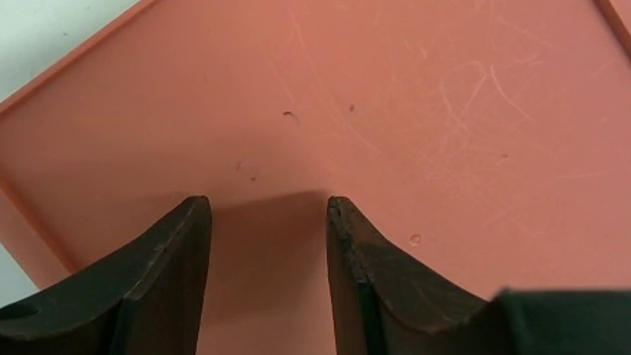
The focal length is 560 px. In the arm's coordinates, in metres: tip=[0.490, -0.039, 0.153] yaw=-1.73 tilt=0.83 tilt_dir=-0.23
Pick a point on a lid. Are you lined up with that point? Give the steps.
Lid: pixel (426, 40)
Where the gripper would land if lowered straight down: (264, 205)
Gap right in the image ≈ 0.044 m
Gap up in the image ≈ 0.045 m
Image right, in the arm's axes = (cos(yaw), sin(yaw)) = (cos(-1.73), sin(-1.73)) = (-0.159, -0.987)
Image up, in the arm's axes = (-sin(yaw), cos(yaw)) = (0.987, -0.159)
Move = gap right × image right + gap up × image up = 0.044 × (-0.159, -0.987) + 0.045 × (0.987, -0.159) = (0.037, -0.051) m
New position = tip + move = (0.490, -0.039) + (0.037, -0.051) = (0.527, -0.090) m
Distance to move = √(0.037² + (-0.051)²) = 0.063 m
Lined up (within 0.02 m)? 0.063 ≥ 0.02, so no
